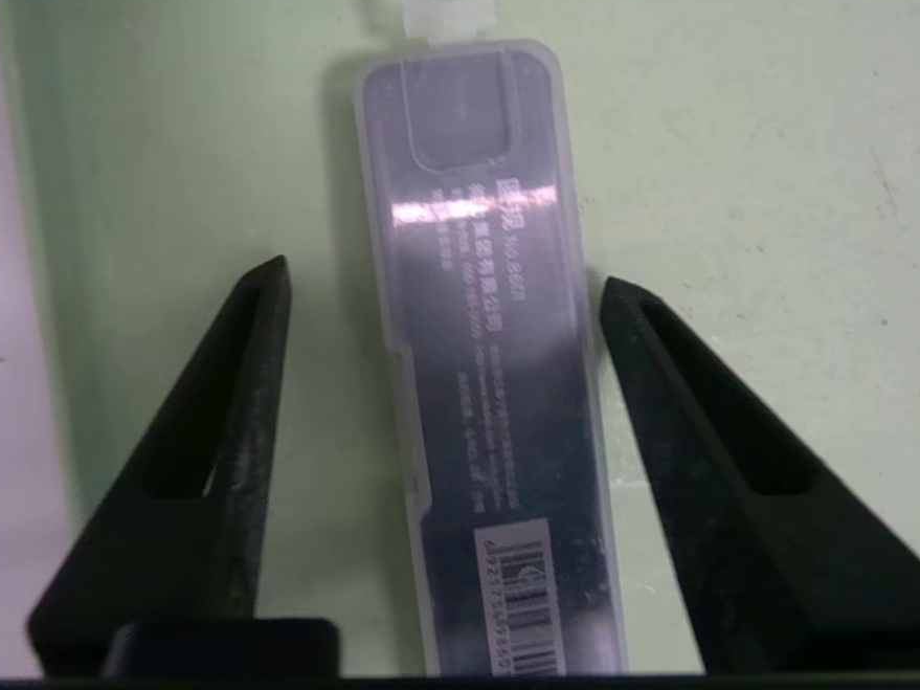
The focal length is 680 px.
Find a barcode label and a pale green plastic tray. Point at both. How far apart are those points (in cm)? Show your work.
Barcode label: at (521, 601), depth ≈ 11.8 cm
Pale green plastic tray: at (822, 147), depth ≈ 12.0 cm
Offset in the image plane ≈ 9.7 cm
Depth offset = 12.0 − 11.8 = 0.2 cm
Straight-line distance = √(offset in the image plane² + depth offset²) = √(9.7² + 0.2²) = 9.7 cm
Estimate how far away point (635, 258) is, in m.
0.121
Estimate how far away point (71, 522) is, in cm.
12.1
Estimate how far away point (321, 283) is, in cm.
11.8
